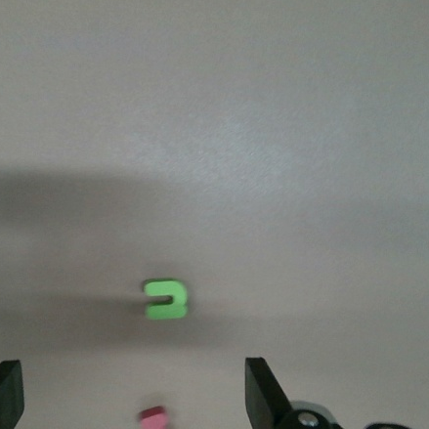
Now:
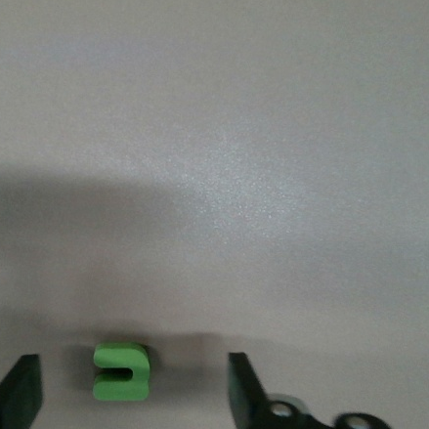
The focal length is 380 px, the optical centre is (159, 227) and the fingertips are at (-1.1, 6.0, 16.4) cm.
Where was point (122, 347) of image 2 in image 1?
[163, 281]
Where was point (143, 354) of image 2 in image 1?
[180, 285]
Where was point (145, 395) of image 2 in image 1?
[184, 313]
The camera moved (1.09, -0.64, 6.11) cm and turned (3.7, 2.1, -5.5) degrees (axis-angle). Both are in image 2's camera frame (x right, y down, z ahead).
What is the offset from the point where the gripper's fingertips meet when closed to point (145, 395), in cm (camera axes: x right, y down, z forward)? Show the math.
Same point in image 1: (184, 313)
Lens distortion: small
Corrected for the turn = (184, 313) rotated by (-3.7, -2.1, 5.5) degrees = (161, 340)
Parallax in y = 340 - 395 = -55 px
Pixels from centre = 340 - 227 = 113 px
Depth = (focal length * move down - pixels from centre * move ahead) / parallax = (380 * (-0.64) - 113 * 6.11) / (-55) = (-243.2 - 690.43) / (-55) = -933.63 / (-55) = 17.0 cm
Right of the camera = (x - centre x) * depth / focal length = (145 - 159) * 17.0 / 380 = -0.6 cm
Down from the camera = (y - centre y) * depth / focal length = (395 - 227) * 17.0 / 380 = 7.5 cm
Offset = (right, down, depth) - fingertips = (-0.6, 7.5, 17.0) - (-1.1, 6.0, 16.4) = (0.5, 1.5, 0.6) cm
If I closed now, would that point be between the fingertips? maybe
